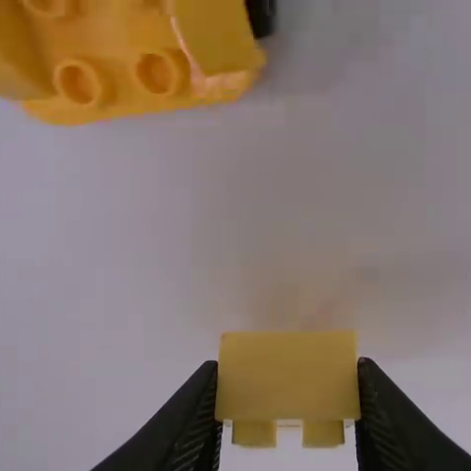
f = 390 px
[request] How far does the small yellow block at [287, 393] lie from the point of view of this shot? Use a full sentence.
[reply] By my estimate, the small yellow block at [287, 393] is 87 mm from the camera.
